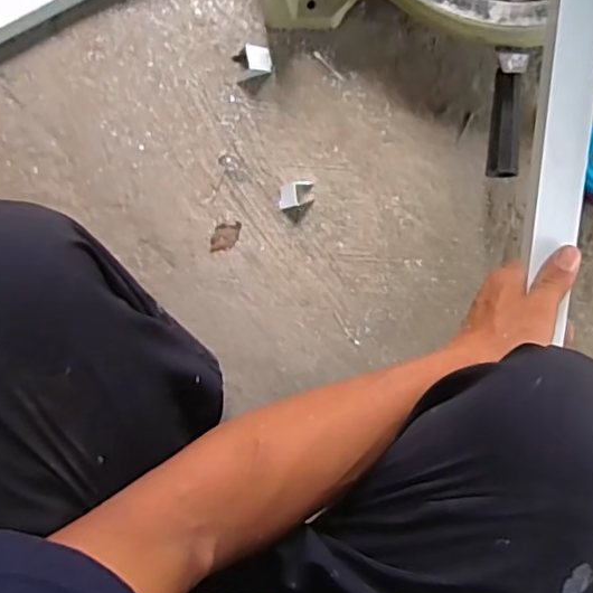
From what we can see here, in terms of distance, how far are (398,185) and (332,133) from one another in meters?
0.085

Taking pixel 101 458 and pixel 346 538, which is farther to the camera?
pixel 346 538

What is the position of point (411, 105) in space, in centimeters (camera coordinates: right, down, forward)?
(11.7, -18.8, 66.3)

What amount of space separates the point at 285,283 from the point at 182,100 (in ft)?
0.691

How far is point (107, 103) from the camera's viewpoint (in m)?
0.684

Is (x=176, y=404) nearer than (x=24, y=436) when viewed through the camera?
No

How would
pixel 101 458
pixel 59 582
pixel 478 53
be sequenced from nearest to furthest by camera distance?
pixel 59 582 → pixel 101 458 → pixel 478 53

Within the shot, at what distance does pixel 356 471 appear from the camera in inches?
15.13

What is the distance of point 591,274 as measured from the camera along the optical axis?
25.48 inches

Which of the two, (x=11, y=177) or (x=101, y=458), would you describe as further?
(x=11, y=177)

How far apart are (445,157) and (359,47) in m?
0.137

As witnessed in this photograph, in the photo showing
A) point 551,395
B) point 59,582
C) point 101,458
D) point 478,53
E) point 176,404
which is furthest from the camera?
point 478,53

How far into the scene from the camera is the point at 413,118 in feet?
2.170

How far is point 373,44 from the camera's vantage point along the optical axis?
66.4 cm

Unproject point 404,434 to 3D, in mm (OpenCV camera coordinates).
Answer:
(70, 89, 390)

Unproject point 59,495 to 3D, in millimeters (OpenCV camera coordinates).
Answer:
(-129, 109, 338)

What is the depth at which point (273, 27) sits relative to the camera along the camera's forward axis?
2.194 ft

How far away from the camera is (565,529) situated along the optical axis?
0.962 feet

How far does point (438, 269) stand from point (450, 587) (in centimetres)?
39.0

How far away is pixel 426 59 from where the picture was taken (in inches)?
26.02

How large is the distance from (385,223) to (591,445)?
0.402 m

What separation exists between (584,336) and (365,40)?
0.374 metres

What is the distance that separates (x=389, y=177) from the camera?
0.662 meters
